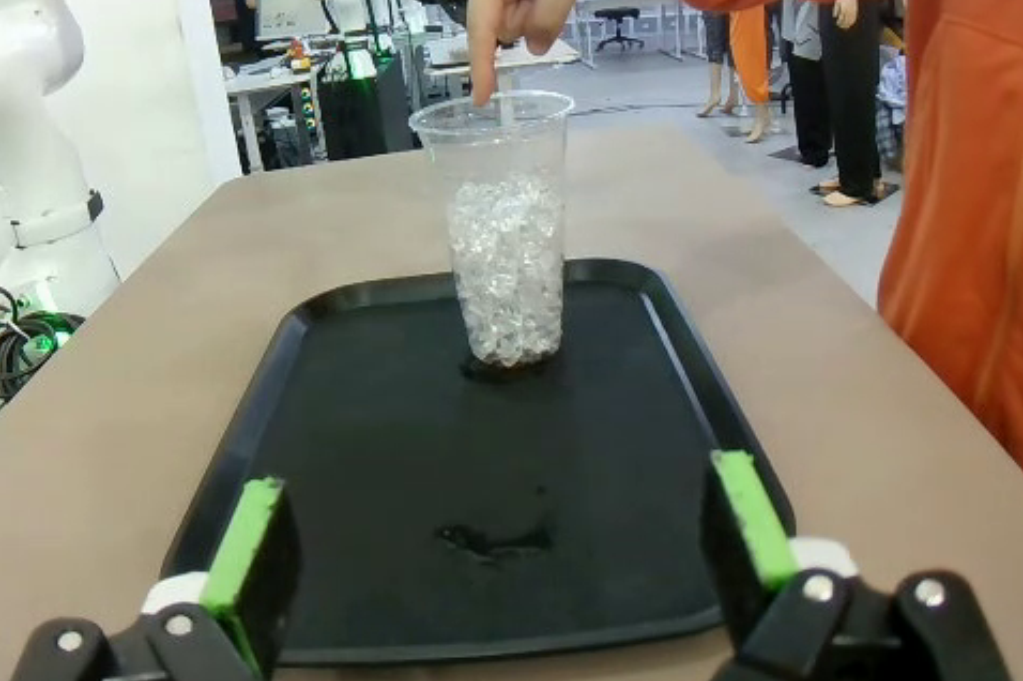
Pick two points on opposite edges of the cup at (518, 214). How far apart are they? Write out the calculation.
True span ≈ 14.3 cm
Edges: (488, 103), (556, 351)
Span in the image = √((556 - 488)² + (351 - 103)²) = 257 px
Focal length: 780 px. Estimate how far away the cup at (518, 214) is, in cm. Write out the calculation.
Depth = focal length · true span / span in the image = 780 · 14.3 / 257 = 43.4 cm
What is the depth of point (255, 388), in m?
0.43
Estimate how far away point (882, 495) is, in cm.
26.9
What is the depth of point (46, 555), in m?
0.32
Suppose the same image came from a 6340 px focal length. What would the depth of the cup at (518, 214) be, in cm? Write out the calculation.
Depth = focal length · true span / span in the image = 6340 · 14.3 / 257 = 352.8 cm
